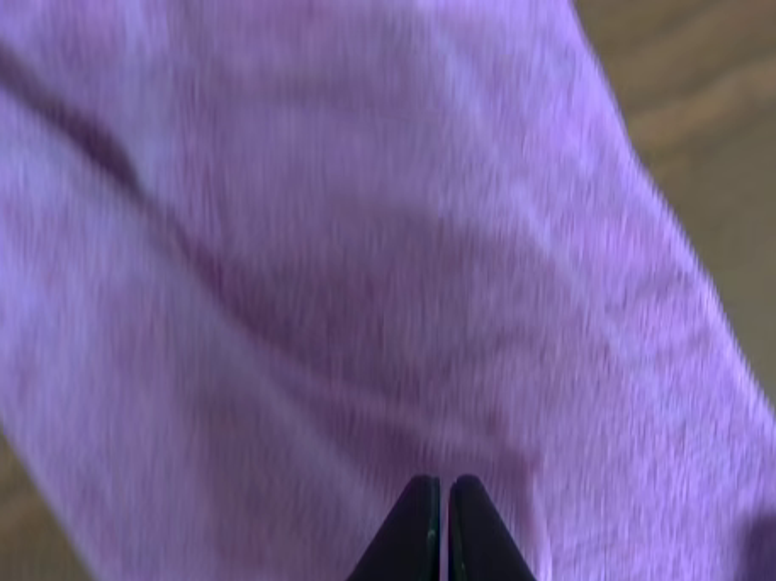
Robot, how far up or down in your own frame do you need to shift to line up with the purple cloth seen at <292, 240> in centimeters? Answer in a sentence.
In the gripper frame, the purple cloth seen at <292, 240>'s up/down displacement from the approach line is 1.7 cm up.
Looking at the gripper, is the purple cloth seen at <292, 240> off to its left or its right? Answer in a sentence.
The purple cloth seen at <292, 240> lies to the gripper's left.
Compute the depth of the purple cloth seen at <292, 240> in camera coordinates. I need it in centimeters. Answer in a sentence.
Along the camera's viewing axis, the purple cloth seen at <292, 240> is 16.5 cm out.
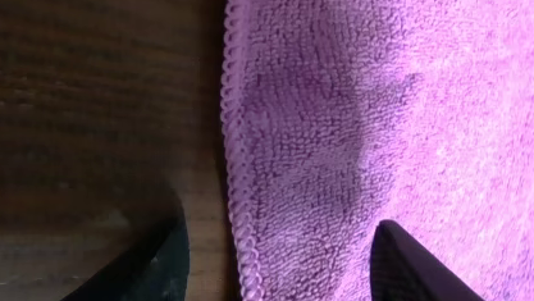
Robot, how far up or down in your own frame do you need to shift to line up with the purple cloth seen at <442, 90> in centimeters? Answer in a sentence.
In the gripper frame, the purple cloth seen at <442, 90>'s up/down displacement from the approach line is 1.4 cm up.
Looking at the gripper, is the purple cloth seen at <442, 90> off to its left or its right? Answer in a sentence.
The purple cloth seen at <442, 90> lies to the gripper's right.
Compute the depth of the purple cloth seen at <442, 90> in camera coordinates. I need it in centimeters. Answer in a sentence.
Along the camera's viewing axis, the purple cloth seen at <442, 90> is 13.4 cm out.
